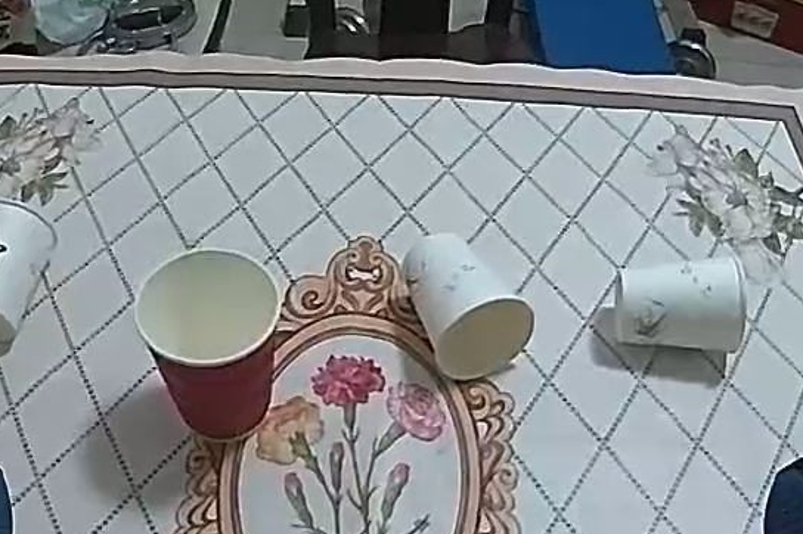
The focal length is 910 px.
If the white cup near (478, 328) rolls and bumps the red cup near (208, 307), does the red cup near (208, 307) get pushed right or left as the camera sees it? left
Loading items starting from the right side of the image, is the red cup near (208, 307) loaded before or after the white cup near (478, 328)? after
